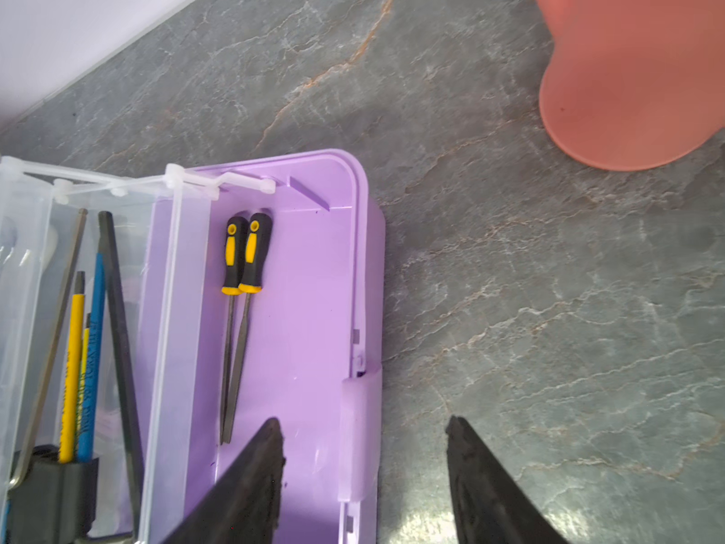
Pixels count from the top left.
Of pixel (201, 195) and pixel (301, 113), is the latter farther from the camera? yes
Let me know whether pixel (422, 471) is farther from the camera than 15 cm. yes
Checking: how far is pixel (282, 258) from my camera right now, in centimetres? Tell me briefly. Roughly 25.0 cm from the viewpoint.
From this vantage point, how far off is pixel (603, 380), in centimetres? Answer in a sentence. The camera is 17.8 cm from pixel (603, 380).
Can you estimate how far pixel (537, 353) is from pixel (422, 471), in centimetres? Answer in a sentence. They're about 10.3 cm apart.
